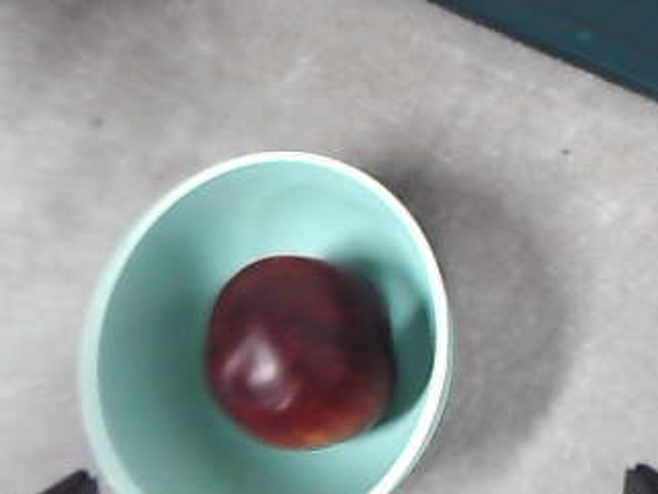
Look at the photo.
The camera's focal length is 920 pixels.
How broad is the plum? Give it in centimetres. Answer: 5.7 centimetres
